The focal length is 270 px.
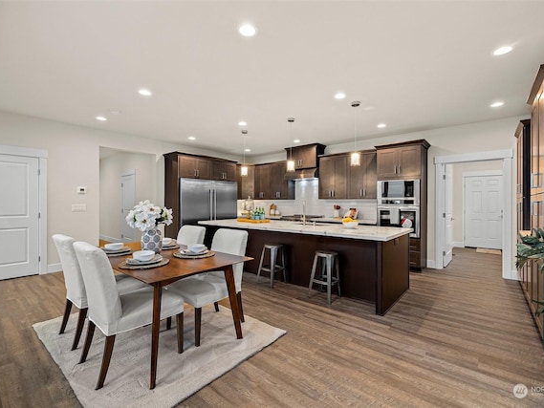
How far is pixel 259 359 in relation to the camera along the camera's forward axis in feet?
7.13

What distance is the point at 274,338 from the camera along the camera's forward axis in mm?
2465

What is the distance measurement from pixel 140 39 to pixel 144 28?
0.61ft

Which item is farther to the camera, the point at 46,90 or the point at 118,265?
the point at 46,90

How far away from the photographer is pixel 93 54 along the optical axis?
2608mm

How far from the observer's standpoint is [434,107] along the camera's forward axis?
389 centimetres

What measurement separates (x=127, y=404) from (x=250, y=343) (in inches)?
38.7

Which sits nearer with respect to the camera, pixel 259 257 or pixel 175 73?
pixel 175 73

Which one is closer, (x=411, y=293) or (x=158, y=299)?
(x=158, y=299)

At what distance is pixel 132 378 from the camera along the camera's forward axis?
76.8 inches

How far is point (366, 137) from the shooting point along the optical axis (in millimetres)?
5738

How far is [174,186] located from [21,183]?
241cm

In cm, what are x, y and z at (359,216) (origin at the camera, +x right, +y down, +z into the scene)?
(196, 28, 606)

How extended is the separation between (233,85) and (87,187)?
3.64 metres

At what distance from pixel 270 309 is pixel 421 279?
274 cm

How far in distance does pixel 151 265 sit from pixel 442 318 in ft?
9.76

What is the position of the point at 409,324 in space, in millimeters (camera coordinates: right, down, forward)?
(1414, 1235, 2753)

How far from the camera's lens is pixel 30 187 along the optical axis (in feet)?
14.8

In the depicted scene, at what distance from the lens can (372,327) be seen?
8.85 feet

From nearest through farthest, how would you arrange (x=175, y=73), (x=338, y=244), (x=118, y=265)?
1. (x=118, y=265)
2. (x=175, y=73)
3. (x=338, y=244)

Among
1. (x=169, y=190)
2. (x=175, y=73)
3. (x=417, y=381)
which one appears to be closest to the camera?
(x=417, y=381)

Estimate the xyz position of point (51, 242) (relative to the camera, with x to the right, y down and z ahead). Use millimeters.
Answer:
(-3763, 653, 4737)

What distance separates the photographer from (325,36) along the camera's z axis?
2.27m
